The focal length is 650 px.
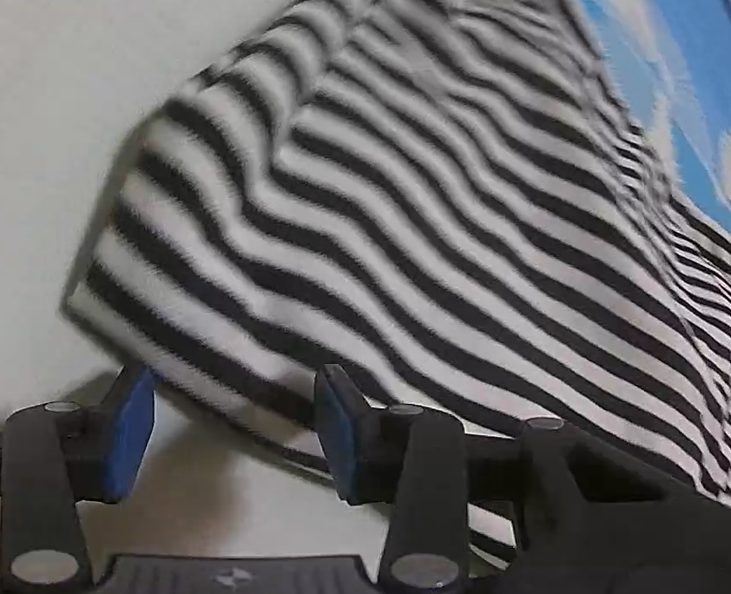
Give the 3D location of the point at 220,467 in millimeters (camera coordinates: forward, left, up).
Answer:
(187, 42, -52)

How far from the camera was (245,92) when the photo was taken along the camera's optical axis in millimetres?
160

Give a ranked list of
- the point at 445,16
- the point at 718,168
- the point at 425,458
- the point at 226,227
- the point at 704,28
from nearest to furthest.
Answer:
the point at 425,458
the point at 226,227
the point at 445,16
the point at 718,168
the point at 704,28

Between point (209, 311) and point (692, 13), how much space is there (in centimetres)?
86.0

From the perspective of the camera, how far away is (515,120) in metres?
0.237

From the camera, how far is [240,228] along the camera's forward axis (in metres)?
0.161

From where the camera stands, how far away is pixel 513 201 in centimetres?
22.6

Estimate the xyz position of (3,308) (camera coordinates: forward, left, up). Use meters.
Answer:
(0.152, 0.094, -0.005)

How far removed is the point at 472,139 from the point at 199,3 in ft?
0.356

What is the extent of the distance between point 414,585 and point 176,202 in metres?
0.114

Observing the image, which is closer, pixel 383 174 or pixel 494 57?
pixel 383 174

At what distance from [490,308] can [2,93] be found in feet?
0.537

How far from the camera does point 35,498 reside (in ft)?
0.234

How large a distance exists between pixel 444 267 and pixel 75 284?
4.31 inches

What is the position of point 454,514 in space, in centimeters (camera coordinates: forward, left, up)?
(7.8, -1.2, -2.7)

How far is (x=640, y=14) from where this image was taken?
57.1 cm

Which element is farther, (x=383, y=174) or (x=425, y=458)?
(x=383, y=174)

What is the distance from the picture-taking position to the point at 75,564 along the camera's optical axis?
0.060m

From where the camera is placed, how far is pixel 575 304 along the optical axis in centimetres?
23.2

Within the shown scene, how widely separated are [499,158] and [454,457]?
15.6 centimetres

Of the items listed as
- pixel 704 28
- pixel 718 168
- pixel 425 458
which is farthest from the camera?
pixel 704 28

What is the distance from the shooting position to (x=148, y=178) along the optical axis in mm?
149

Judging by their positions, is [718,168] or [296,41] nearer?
[296,41]
